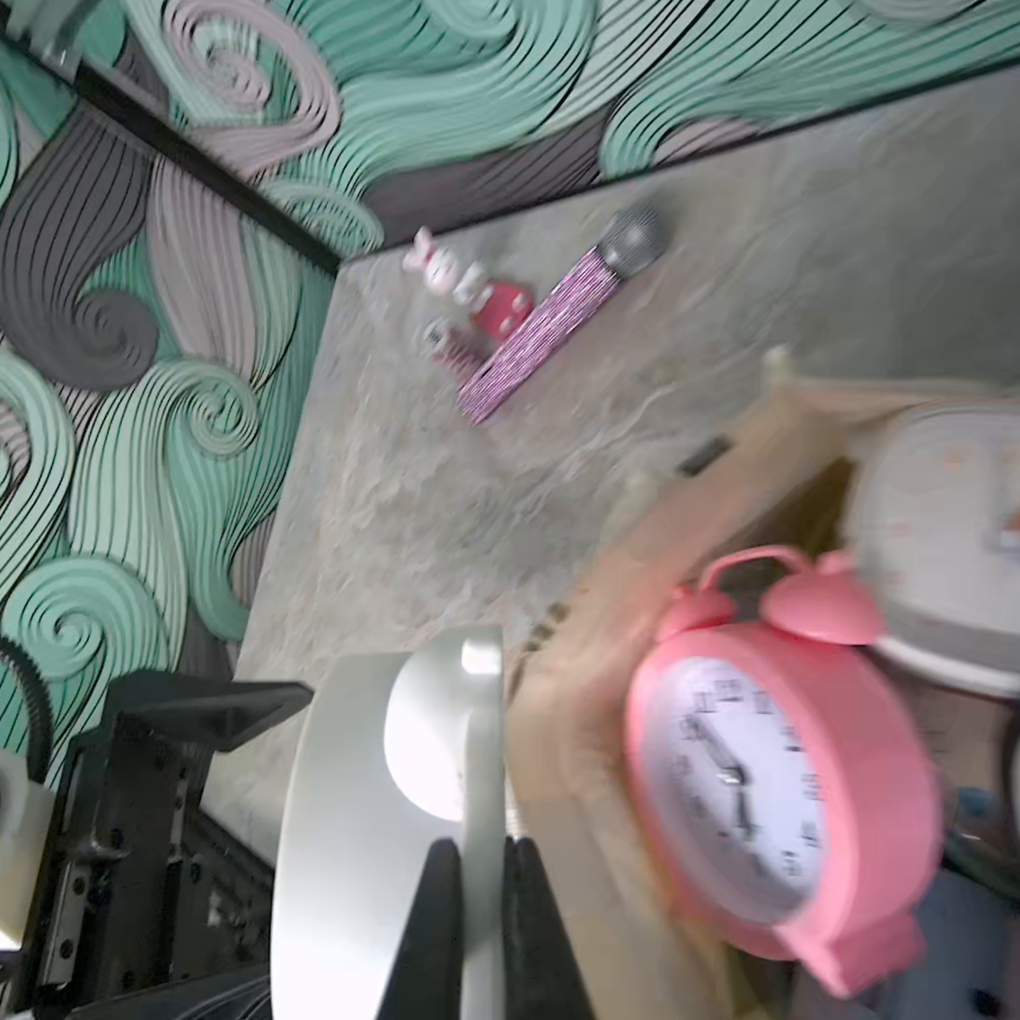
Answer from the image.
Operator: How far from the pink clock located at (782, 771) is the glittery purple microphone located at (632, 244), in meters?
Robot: 0.435 m
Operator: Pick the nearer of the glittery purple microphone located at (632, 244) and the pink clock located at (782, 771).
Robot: The pink clock
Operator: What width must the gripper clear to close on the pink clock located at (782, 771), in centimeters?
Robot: 10.6 cm
